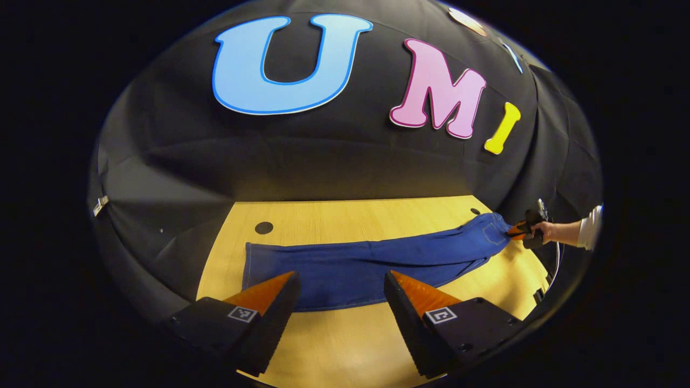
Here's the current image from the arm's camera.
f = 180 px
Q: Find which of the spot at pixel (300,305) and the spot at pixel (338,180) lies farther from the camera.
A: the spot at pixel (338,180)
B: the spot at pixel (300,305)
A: A
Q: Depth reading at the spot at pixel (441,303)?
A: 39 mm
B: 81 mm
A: B
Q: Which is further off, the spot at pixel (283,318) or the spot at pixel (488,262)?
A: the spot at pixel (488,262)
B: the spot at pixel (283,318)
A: A
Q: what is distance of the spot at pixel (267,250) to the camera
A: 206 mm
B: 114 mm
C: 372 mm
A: C
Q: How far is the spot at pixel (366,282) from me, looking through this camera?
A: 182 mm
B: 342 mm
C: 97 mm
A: B
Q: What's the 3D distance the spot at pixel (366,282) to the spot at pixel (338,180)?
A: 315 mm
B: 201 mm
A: A
